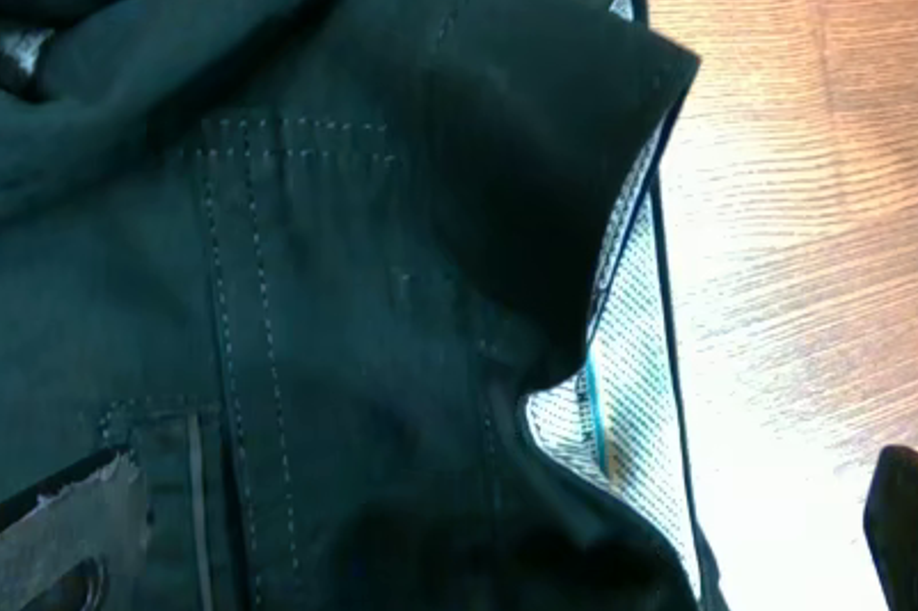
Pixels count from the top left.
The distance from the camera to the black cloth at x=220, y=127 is nineteen centimetres.
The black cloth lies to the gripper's left.
